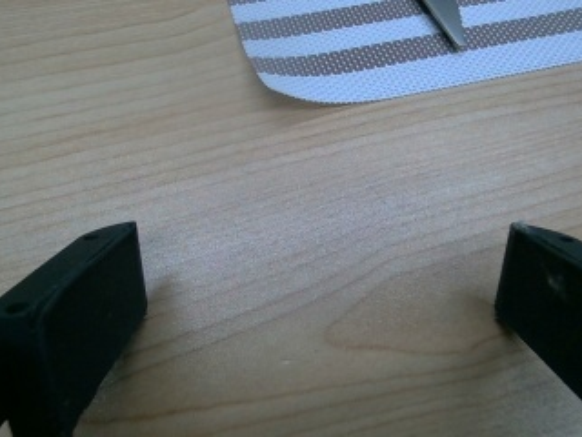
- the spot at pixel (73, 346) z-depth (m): 0.063
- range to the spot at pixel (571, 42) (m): 0.145
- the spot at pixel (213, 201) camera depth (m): 0.113
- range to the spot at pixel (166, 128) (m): 0.124
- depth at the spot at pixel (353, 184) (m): 0.116
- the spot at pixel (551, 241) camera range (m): 0.075
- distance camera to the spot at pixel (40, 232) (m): 0.107
